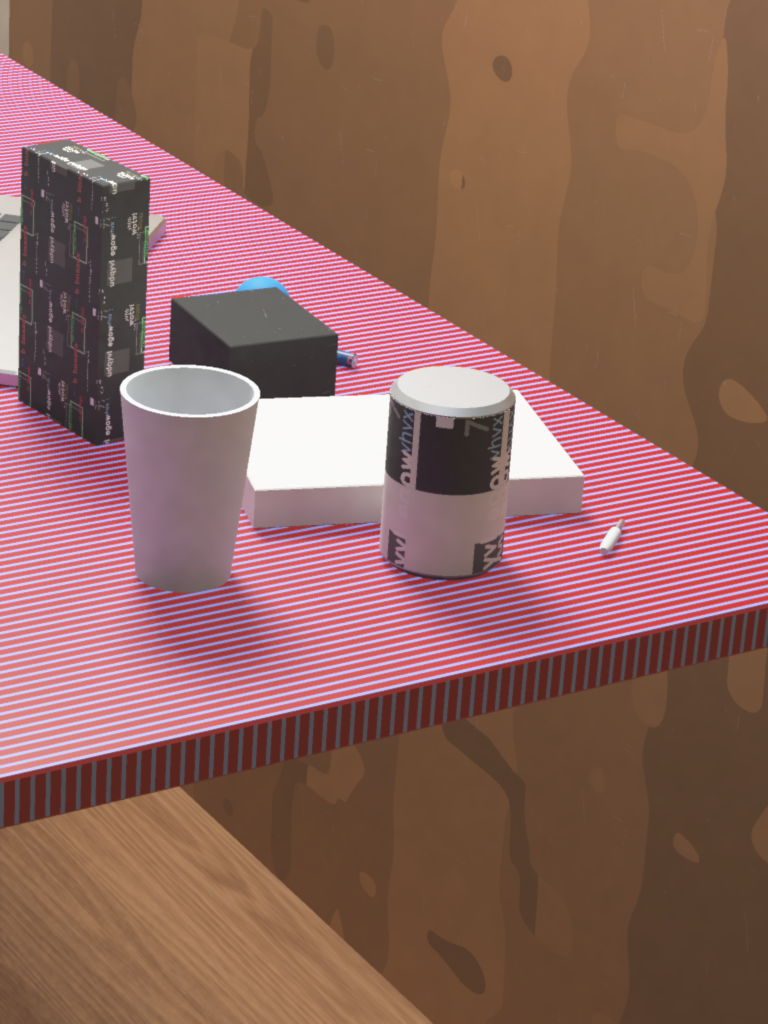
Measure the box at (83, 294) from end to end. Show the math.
Actual span ~ 18.5 cm
Endpoints: (81, 437), (86, 148)
Span in pixels = sqrt((86 - 81)**2 + (437 - 148)**2) = 289 px
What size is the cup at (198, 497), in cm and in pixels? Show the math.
Actual span ~ 13.2 cm
Endpoints: (187, 365), (206, 590)
Span in pixels = sqrt((206 - 187)**2 + (590 - 365)**2) = 226 px
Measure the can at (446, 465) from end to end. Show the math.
Actual span ~ 12.6 cm
Endpoints: (437, 579), (455, 367)
Span in pixels = sqrt((455 - 437)**2 + (579 - 367)**2) = 213 px
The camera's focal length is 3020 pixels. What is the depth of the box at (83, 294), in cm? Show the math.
Distance = focal length * actual span / span in pixels = 3020 * 18.5 / 289 = 193.3 cm
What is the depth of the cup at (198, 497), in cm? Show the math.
Distance = focal length * actual span / span in pixels = 3020 * 13.2 / 226 = 176.4 cm
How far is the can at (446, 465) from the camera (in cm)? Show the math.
Distance = focal length * actual span / span in pixels = 3020 * 12.6 / 213 = 178.6 cm
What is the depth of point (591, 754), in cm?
266.8
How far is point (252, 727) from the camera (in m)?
1.60
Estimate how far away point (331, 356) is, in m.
2.02
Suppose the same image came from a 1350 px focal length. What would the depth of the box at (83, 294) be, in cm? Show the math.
Distance = focal length * actual span / span in pixels = 1350 * 18.5 / 289 = 86.4 cm
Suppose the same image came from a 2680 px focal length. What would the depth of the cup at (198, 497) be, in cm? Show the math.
Distance = focal length * actual span / span in pixels = 2680 * 13.2 / 226 = 156.5 cm
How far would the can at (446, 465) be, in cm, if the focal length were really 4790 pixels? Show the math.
Distance = focal length * actual span / span in pixels = 4790 * 12.6 / 213 = 283.4 cm
